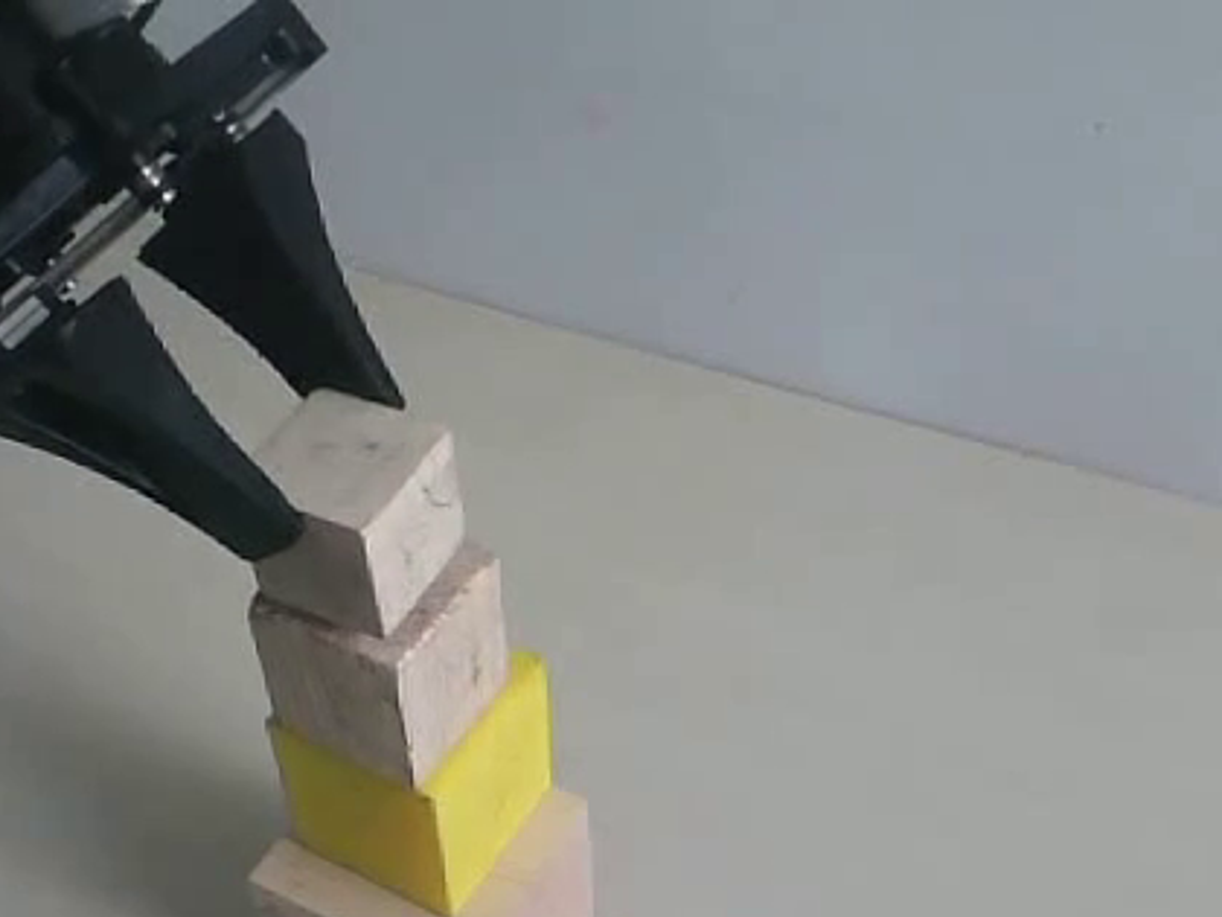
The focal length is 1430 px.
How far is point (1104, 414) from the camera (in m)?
0.679
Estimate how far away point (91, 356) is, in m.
0.307
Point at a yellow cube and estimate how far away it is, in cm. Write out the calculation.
Position in the image: (429, 842)
Edges: (295, 836), (550, 767)
Size in the image = √((550 - 295)² + (836 - 767)²) = 264 px
True size ≈ 8.3 cm
Depth = focal length × true size / size in the image = 1430 × 8.3 / 264 = 45.0 cm
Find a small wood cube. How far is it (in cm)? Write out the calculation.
Position in the image: (370, 473)
Edges: (320, 616), (389, 409)
Size in the image = √((389 - 320)² + (616 - 409)²) = 218 px
True size ≈ 5.5 cm
Depth = focal length × true size / size in the image = 1430 × 5.5 / 218 = 36.1 cm
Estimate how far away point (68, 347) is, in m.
0.303
